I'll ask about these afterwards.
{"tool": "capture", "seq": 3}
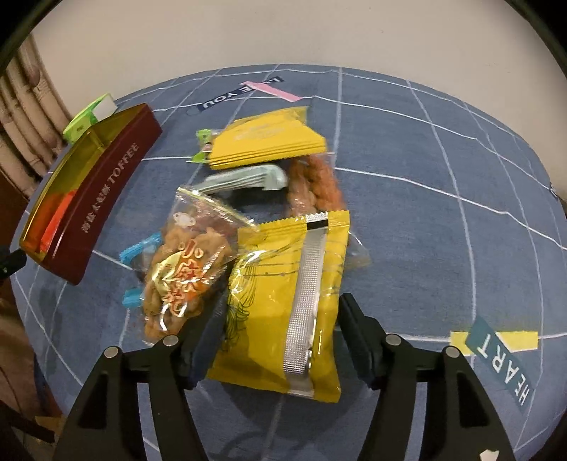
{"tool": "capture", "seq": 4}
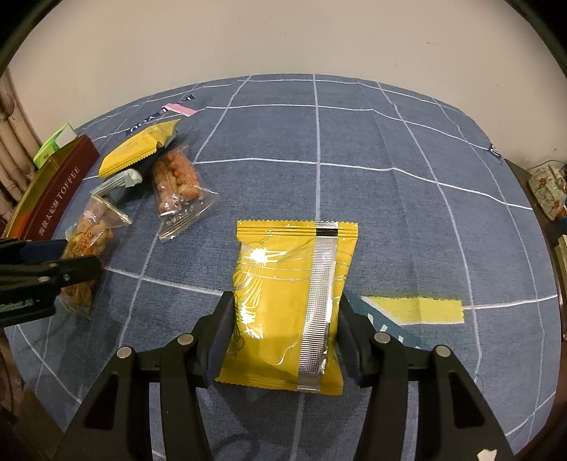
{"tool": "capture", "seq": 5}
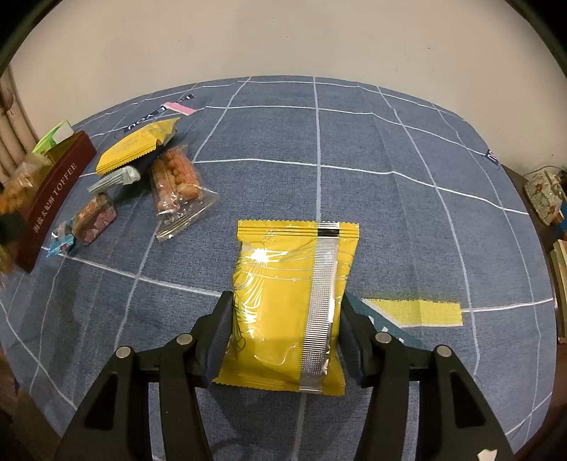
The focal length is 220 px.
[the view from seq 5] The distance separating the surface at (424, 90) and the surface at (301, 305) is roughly 18.8 inches.
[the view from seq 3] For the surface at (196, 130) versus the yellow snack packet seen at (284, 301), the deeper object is the surface at (196, 130).
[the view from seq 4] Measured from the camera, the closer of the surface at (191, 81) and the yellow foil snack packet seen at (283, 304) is the yellow foil snack packet seen at (283, 304).
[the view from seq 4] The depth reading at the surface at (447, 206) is 6.2 inches.
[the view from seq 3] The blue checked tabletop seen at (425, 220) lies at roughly 5.6 inches from the camera.
